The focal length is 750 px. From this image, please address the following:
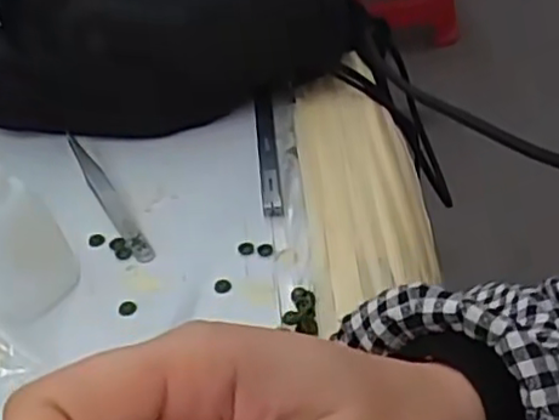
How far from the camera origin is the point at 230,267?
397 millimetres

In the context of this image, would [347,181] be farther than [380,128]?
No

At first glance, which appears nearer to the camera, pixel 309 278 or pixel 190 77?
pixel 309 278

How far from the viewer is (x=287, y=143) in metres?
0.474

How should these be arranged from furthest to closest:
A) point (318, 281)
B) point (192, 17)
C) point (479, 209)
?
point (479, 209) > point (192, 17) > point (318, 281)

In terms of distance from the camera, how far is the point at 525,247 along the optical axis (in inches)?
59.21

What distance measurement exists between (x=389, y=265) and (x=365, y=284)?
0.057 feet

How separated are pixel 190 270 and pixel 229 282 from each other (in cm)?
2.4

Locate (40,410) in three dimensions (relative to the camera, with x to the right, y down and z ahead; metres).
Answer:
(-0.050, 0.043, 0.166)

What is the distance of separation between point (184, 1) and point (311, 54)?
0.088 m

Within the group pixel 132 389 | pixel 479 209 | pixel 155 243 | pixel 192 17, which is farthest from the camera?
pixel 479 209

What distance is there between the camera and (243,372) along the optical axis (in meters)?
0.182

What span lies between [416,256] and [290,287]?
0.069m

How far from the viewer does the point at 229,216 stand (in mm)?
420

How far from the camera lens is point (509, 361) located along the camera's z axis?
23.0 centimetres

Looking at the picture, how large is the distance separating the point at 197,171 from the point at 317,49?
0.123m

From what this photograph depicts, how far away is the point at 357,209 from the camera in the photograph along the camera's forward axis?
0.402 meters

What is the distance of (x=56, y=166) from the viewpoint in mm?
473

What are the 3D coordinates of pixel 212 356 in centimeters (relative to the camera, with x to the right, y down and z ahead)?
(-1.6, 3.5, 18.2)

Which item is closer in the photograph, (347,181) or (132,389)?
(132,389)

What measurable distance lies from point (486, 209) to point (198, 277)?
111.9 cm

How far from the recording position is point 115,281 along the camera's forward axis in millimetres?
395

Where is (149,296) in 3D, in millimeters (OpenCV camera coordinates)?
(-64, 44, 387)
